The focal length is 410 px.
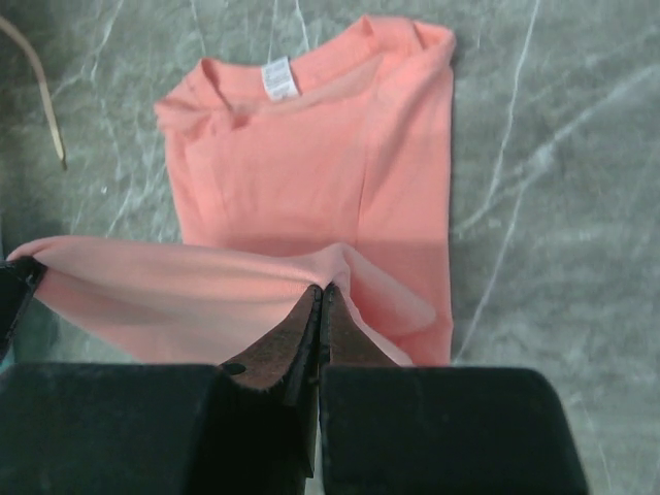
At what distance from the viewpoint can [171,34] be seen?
1.223ft

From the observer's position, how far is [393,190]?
0.308m

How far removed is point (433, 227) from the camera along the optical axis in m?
0.301

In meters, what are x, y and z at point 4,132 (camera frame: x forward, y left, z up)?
(0.464, 0.386, 0.131)

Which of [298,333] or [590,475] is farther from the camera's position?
[590,475]

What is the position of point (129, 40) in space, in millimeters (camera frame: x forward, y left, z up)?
(390, 203, 199)

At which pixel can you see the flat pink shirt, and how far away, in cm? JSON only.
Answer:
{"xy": [310, 155], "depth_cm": 32.9}

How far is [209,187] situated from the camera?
0.360m

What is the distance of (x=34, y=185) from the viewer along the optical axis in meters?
0.454

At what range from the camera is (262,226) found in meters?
0.349

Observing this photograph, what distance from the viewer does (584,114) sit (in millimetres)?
267

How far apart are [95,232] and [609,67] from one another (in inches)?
18.76

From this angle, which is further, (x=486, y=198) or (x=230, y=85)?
(x=230, y=85)

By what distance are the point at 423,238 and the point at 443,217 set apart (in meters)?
0.022

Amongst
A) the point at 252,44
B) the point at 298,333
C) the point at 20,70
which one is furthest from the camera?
the point at 20,70

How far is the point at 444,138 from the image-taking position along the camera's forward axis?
29.4 cm

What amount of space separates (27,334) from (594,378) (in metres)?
0.587

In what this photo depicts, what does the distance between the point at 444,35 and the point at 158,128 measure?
0.273 meters
